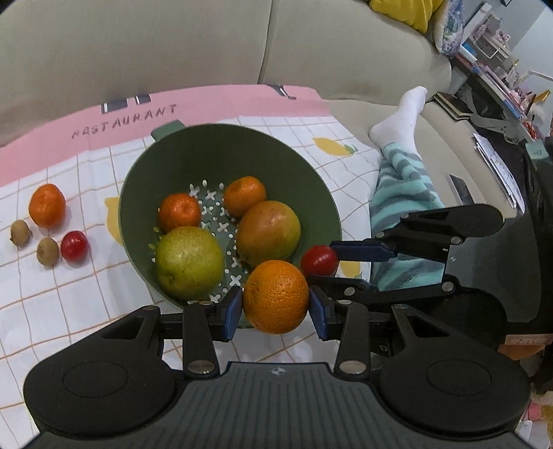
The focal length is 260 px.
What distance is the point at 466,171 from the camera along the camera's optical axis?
28.18 inches

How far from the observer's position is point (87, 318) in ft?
0.606

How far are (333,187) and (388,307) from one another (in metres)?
0.270

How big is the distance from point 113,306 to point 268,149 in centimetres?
22.6

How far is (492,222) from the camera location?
0.134 metres

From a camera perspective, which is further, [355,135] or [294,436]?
[355,135]

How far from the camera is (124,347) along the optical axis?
0.061 metres

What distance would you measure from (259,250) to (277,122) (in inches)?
10.37

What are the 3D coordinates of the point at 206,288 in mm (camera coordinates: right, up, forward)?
(-58, -47, 201)

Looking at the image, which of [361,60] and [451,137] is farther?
[451,137]

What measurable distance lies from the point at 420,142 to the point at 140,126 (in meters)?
0.699

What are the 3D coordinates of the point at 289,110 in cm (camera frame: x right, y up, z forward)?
(2.0, 22.1, 43.8)

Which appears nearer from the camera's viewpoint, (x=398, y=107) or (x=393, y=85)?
(x=398, y=107)

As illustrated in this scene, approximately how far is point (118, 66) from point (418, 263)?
51.5 centimetres

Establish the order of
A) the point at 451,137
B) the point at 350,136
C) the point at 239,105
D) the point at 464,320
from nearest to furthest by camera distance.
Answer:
the point at 464,320, the point at 239,105, the point at 350,136, the point at 451,137

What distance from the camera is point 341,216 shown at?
1.133ft

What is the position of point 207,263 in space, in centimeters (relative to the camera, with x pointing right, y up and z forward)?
(-5.6, -2.5, 20.0)

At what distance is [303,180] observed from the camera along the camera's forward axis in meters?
0.272

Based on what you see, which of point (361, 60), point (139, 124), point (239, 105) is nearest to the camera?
point (139, 124)

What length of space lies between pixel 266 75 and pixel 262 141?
0.302 meters

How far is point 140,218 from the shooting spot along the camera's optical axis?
0.201 meters

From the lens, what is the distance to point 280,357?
23.7 centimetres

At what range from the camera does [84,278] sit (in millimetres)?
198
